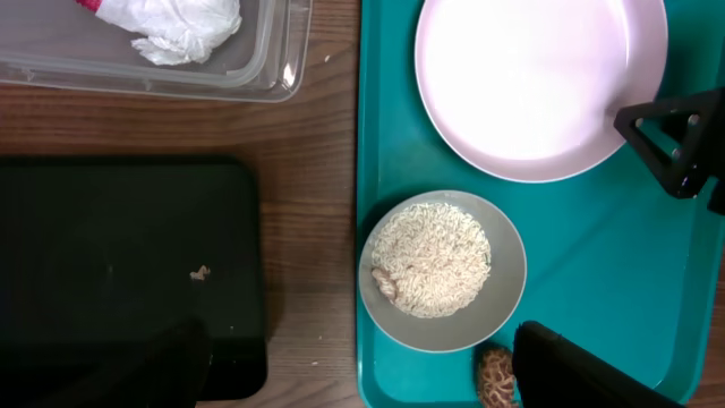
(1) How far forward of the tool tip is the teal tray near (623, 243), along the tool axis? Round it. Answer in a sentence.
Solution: The approach-axis offset between the TCP and the teal tray near (623, 243) is 8 in.
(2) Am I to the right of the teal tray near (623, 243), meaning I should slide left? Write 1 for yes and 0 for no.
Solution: 0
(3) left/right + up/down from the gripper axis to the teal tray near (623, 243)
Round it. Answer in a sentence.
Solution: It's 9 in right and 4 in down in the gripper's frame.
